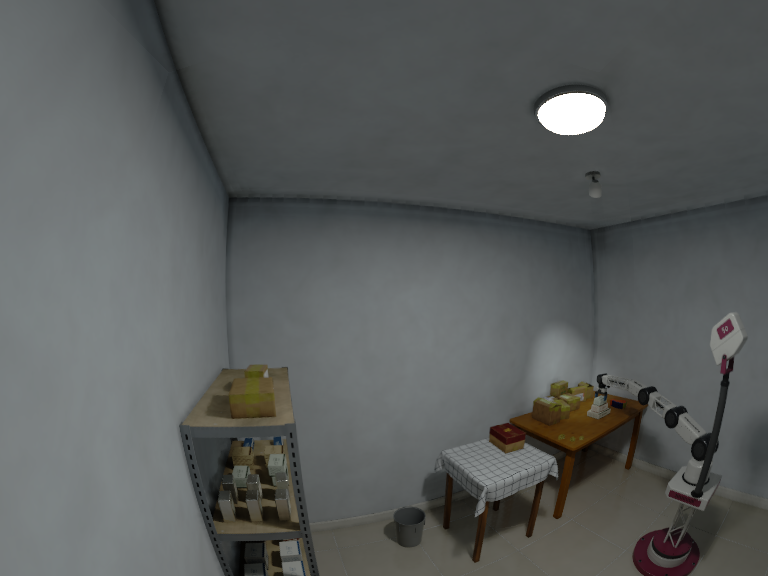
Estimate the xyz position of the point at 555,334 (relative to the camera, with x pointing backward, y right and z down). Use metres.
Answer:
(-2.832, 1.704, 0.462)

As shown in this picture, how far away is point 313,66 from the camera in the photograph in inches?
30.87

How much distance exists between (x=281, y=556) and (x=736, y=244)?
3.804m

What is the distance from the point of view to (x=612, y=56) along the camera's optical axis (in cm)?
59.8

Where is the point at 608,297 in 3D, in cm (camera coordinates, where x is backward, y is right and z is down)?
(-288.0, 244.9, 10.4)

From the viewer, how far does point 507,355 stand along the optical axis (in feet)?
8.598

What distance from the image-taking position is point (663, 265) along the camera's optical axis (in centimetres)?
221.3

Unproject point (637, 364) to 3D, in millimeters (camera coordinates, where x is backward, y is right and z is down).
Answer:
(-2474, 2595, 783)

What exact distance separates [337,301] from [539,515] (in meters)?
2.467

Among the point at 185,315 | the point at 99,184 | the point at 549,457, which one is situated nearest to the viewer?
the point at 99,184

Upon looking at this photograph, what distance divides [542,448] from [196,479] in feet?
10.510

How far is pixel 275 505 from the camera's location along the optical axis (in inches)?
42.15

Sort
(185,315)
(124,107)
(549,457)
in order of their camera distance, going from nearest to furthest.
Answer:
(124,107)
(185,315)
(549,457)

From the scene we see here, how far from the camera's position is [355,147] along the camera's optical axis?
138.2 centimetres

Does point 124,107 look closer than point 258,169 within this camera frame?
Yes

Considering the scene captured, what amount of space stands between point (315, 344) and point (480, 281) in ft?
4.606

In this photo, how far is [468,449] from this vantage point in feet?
6.824

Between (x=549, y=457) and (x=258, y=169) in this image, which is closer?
(x=258, y=169)

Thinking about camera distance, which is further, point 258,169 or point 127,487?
point 258,169

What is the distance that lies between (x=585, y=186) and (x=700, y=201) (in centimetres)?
126.5

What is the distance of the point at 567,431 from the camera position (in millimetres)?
2133

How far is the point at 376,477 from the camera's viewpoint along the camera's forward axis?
2.207 meters

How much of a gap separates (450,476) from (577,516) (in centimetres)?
126.4
